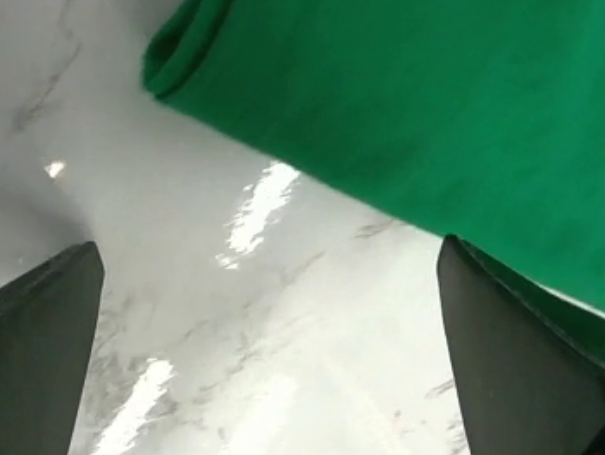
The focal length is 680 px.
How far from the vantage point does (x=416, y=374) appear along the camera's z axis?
0.792ft

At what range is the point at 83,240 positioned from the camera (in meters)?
0.150

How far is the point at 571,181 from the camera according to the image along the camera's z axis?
216mm

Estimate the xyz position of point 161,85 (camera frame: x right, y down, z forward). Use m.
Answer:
(-0.029, -0.029, 0.136)

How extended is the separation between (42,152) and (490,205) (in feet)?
0.424

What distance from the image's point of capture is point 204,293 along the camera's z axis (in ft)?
0.575

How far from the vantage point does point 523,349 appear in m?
0.101

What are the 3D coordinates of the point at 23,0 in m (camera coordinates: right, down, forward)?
(-0.050, -0.041, 0.116)

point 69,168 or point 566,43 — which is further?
point 566,43

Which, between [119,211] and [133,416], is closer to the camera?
[119,211]

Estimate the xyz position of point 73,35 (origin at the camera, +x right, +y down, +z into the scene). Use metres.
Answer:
(-0.044, -0.036, 0.124)

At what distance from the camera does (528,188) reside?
20.7 centimetres

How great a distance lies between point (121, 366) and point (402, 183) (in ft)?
0.288

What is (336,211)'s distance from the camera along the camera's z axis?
181 millimetres

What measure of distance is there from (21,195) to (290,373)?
4.07 inches

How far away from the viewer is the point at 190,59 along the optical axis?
0.135 meters

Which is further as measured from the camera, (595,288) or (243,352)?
(595,288)

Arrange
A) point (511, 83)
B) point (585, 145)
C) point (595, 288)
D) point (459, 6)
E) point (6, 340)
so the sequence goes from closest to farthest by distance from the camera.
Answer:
point (6, 340) < point (459, 6) < point (511, 83) < point (585, 145) < point (595, 288)

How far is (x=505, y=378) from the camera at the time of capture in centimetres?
10.9

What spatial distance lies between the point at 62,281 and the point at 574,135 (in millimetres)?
156

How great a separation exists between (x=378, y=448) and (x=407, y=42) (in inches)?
6.33

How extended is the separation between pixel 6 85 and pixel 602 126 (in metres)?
0.172

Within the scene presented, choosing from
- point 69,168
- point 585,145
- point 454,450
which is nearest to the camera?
point 69,168
